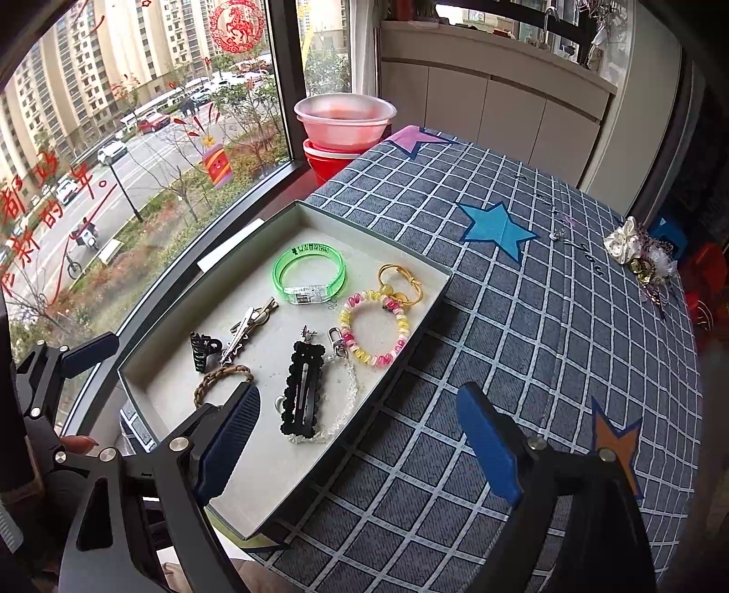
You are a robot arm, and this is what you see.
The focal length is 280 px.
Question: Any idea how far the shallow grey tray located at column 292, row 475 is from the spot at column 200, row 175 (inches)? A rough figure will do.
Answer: roughly 39 inches

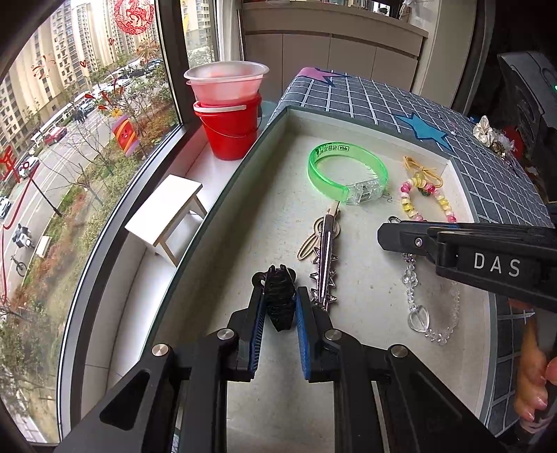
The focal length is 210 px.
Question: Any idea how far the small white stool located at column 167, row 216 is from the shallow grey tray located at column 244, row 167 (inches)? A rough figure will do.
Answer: roughly 23 inches

